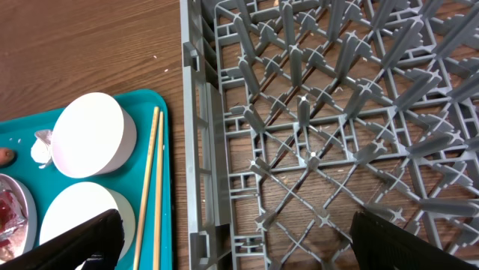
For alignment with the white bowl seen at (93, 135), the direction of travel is left.
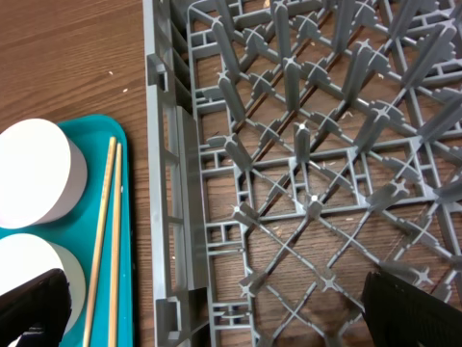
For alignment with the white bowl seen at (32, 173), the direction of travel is left.
